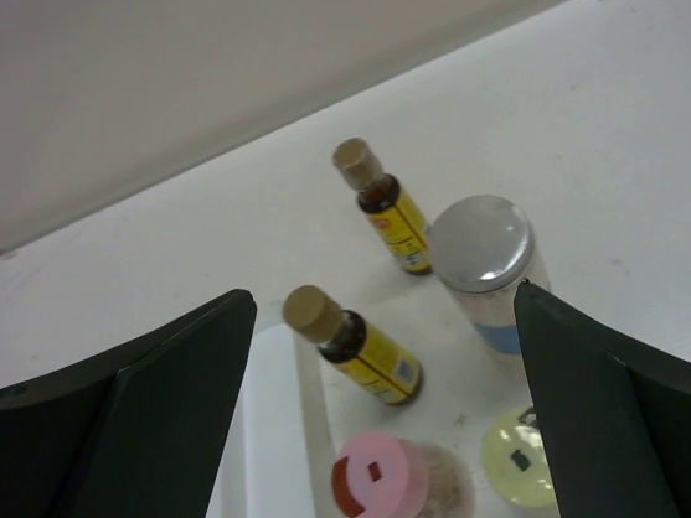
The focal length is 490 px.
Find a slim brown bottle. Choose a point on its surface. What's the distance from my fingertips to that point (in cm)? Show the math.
Where the fingertips would meet: pixel (382, 299), depth: about 14.9 cm
Slim brown bottle: pixel (387, 206), depth: about 36.6 cm
Ahead = object depth - fingertip depth = 36.6 - 14.9 = 21.7 cm
Right of the fingertips: about -0.4 cm
Down from the fingertips: about -4.2 cm
Distance = sqrt(ahead^2 + right^2 + down^2) = sqrt(21.7^2 + (-0.4)^2 + (-4.2)^2) = 22.1 cm
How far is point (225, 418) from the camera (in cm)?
12.7
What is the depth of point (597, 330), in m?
0.104
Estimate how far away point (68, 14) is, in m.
0.513
